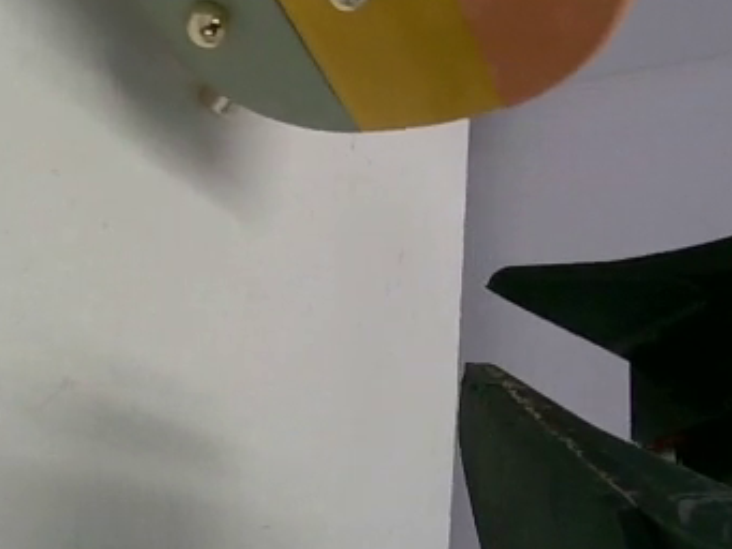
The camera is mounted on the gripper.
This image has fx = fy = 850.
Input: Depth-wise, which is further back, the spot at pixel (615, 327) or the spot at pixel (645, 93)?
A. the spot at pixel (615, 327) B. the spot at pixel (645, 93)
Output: B. the spot at pixel (645, 93)
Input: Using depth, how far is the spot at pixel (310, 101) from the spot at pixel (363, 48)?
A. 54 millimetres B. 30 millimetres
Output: A. 54 millimetres
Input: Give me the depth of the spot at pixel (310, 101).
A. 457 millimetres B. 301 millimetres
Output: A. 457 millimetres
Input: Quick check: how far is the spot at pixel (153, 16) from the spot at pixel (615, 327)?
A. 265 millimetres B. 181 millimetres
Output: A. 265 millimetres
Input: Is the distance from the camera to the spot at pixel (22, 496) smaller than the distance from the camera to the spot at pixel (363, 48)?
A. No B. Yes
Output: B. Yes
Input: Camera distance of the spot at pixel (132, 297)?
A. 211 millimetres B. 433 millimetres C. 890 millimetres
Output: B. 433 millimetres
